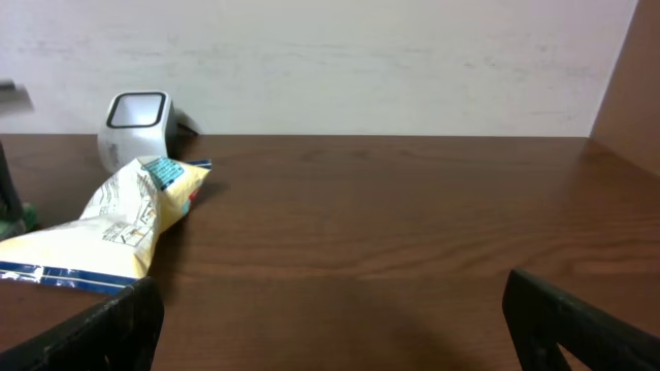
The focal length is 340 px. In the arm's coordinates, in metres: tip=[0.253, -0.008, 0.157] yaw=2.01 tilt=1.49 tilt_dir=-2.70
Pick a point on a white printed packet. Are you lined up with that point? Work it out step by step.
White printed packet: at (90, 254)
Where the gripper would land if lowered vertically: below the image
Gap right in the image ≈ -0.189 m
Gap up in the image ≈ 0.139 m
Image right, in the arm's axes = (cos(yaw), sin(yaw)) = (cos(2.01), sin(2.01)) = (-0.425, 0.905)
Image up, in the arm's axes = (-sin(yaw), cos(yaw)) = (-0.905, -0.425)
Move = gap right * image right + gap up * image up = -0.189 * (-0.425, 0.905) + 0.139 * (-0.905, -0.425) = (-0.045, -0.230) m
Target = tip + move = (0.253, -0.008) + (-0.045, -0.230) = (0.208, -0.238) m
Distance to move = sqrt((-0.045)^2 + (-0.230)^2) = 0.234 m
Lined up (within 0.02 m)? 0.234 >= 0.02, so no
